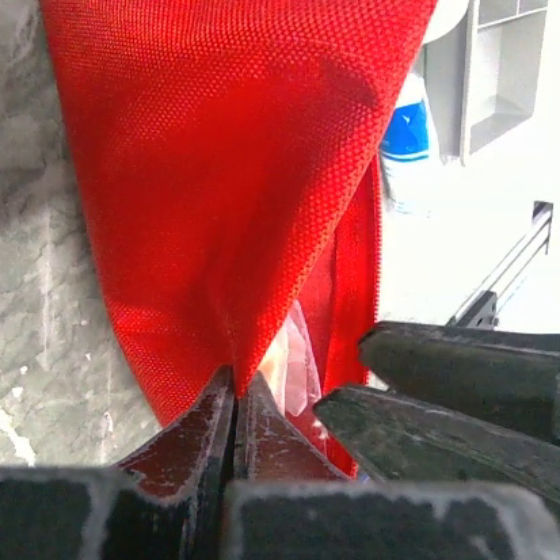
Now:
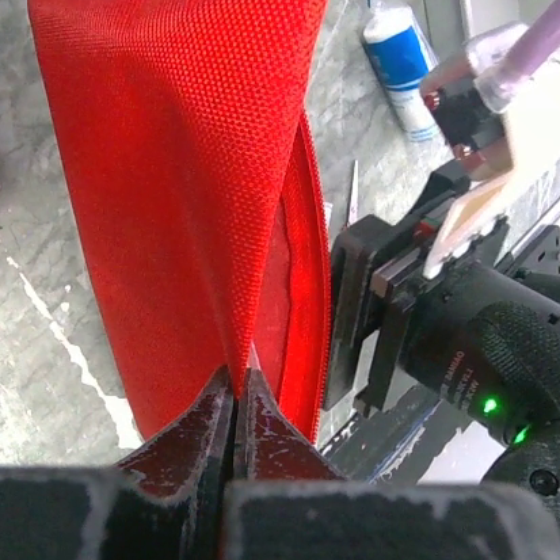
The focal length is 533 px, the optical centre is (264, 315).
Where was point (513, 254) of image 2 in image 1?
[456, 317]
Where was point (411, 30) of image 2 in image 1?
[422, 103]
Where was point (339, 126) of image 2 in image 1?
hidden
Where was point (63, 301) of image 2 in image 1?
[16, 387]
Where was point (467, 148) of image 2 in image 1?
moved
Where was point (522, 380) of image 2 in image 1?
moved
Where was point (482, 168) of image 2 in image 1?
moved
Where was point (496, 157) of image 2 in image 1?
moved
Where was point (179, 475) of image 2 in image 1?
on the gripper
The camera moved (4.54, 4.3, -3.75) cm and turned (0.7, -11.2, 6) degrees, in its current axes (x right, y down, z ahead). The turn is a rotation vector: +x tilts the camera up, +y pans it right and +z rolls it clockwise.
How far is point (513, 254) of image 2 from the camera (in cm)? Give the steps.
Match in image 1: (456, 317)
Lens distortion: small
With the camera's turn undone = (456, 317) rotated by (-0.7, 11.2, -6) degrees = (584, 296)
Shift in x = 584 - 513 = 71 px
Pixels from centre = 584 - 264 = 320 px
Depth = (focal length · move right - pixels from centre · move ahead) / shift = (533 · 4.54 - 320 · (-3.75)) / 71 = (2419.82 - (-1200)) / 71 = 3619.82 / 71 = 51.0 cm
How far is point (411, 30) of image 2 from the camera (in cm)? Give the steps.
Match in image 1: (422, 103)
Lens distortion: small
With the camera's turn undone = (422, 103) rotated by (-0.7, 11.2, -6) degrees = (517, 72)
Shift in x = 517 - 411 = 106 px
Pixels from centre = 517 - 264 = 253 px
Depth = (focal length · move right - pixels from centre · move ahead) / shift = (533 · 4.54 - 253 · (-3.75)) / 106 = (2419.82 - (-948.75)) / 106 = 3368.57 / 106 = 31.8 cm
